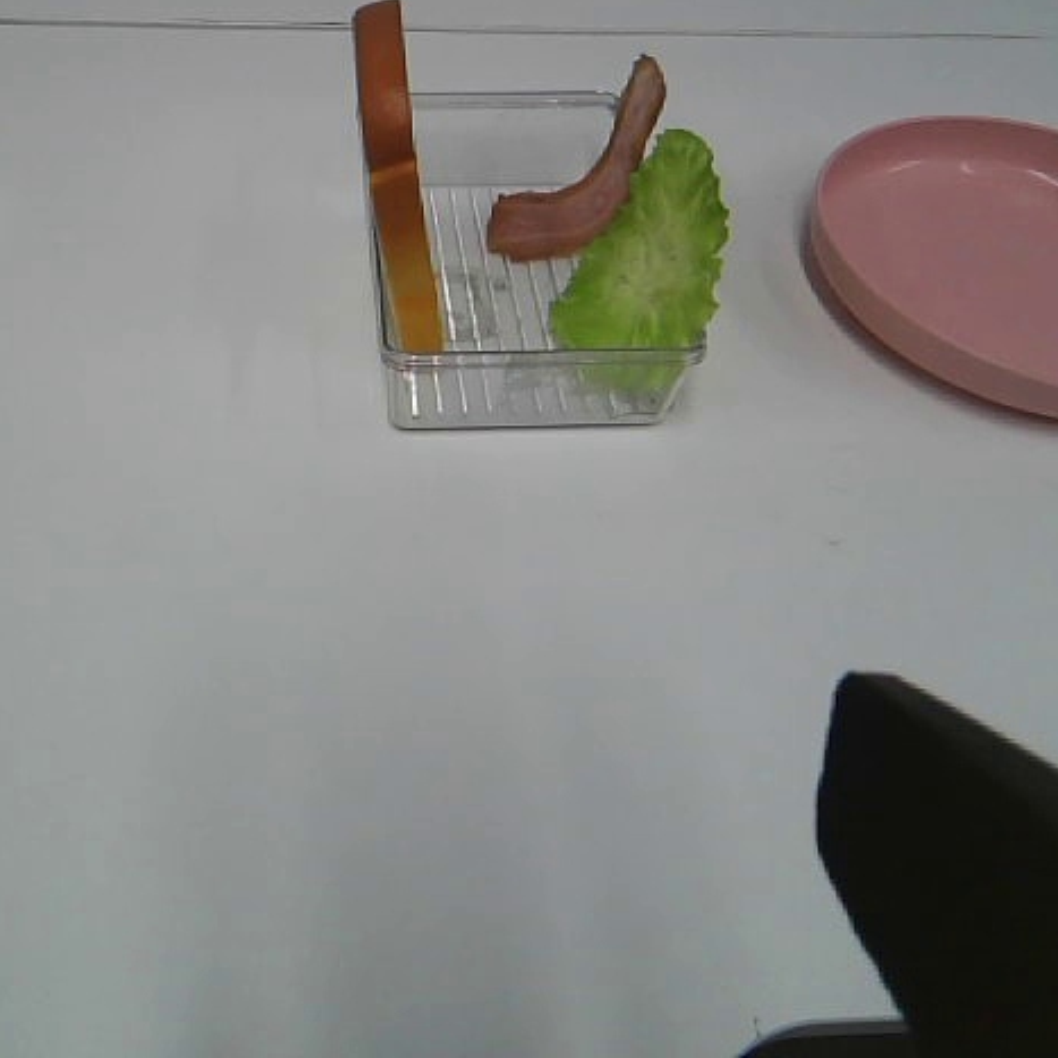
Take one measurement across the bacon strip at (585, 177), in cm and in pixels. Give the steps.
Physical size ≈ 10.1 cm
Edge pixels: (508, 255), (665, 98)
Size in the image = √((665 − 508)² + (255 − 98)²) = 222 px
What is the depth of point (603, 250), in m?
0.540
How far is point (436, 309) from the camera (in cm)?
47.4
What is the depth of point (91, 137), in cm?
60.8
